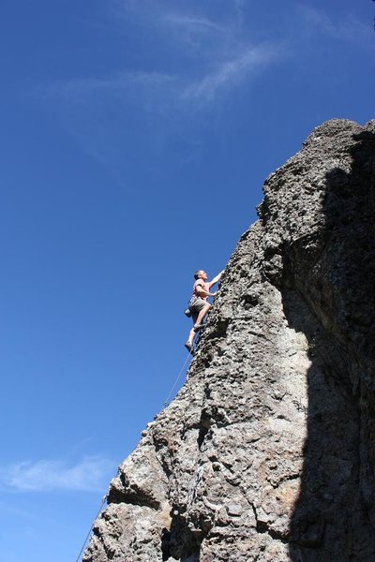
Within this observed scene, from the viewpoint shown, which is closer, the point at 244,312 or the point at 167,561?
the point at 167,561

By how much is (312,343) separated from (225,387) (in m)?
1.49

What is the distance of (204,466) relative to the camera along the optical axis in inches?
334

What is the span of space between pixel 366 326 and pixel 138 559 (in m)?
4.62

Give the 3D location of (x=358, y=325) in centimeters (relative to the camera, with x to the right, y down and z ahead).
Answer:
(222, 58, 827)

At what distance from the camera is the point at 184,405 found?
10.7 meters

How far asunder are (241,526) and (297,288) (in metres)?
3.98

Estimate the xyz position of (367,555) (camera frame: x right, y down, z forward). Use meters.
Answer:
(2.05, 3.13, 7.25)

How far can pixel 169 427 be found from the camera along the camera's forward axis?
34.6 ft

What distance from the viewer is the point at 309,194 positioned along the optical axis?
10.7 m

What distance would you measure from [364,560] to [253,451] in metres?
1.91

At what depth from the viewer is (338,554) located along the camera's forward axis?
7.45m

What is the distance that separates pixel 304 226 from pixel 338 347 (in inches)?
84.3

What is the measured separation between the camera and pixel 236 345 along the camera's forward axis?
9766 millimetres

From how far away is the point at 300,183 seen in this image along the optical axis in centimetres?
1123

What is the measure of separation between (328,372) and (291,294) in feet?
5.43

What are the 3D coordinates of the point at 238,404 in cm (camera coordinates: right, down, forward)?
(72, 174, 901)

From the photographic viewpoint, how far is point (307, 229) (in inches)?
393

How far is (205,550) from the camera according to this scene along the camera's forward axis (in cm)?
778

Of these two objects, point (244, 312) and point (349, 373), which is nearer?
point (349, 373)
